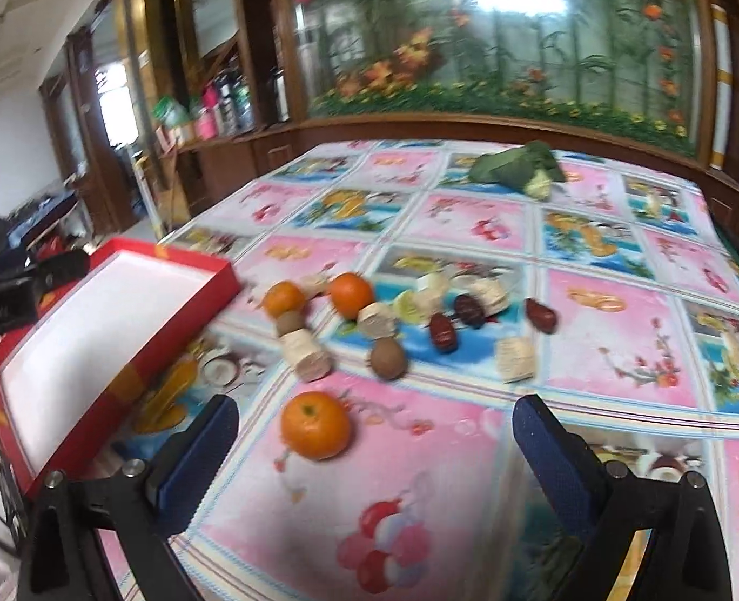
1. Let me know the depth of point (185, 163). Report lengths in mm. Just the number.
1790
2. Give the depth of point (427, 181) relative to the camera. Report lengths in mm. Just the number.
458
3. How far is point (142, 469) from me, looking through this camera in mm? Just the number.
60
4. Work out how far point (616, 96) is from point (342, 401). Report lengths in mm. Just the number.
1439
5. whether point (342, 401) is farther from the viewer than point (497, 112)
No
